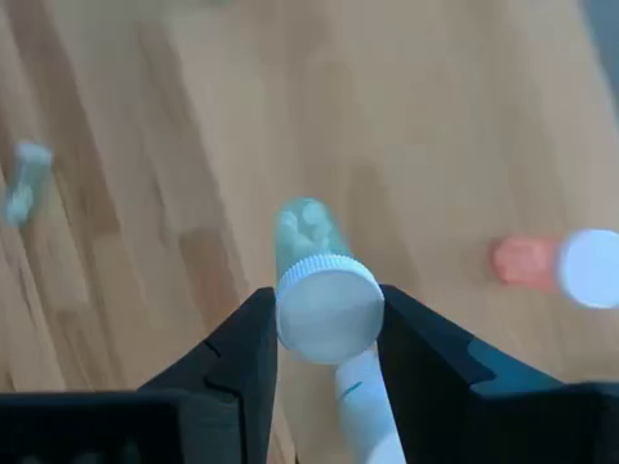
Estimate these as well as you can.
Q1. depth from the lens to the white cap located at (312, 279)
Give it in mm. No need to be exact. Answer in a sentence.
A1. It's roughly 94 millimetres from the lens.

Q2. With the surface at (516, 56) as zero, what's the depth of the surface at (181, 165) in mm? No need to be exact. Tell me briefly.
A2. By about 149 millimetres.

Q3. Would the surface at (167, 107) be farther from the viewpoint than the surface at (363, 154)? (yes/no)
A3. Yes.

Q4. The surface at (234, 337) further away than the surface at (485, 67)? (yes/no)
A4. No.

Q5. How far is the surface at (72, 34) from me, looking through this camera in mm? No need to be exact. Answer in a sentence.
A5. I'd say 358 millimetres.

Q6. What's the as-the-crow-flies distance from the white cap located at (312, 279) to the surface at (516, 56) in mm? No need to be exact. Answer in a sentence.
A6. That's roughly 182 millimetres.

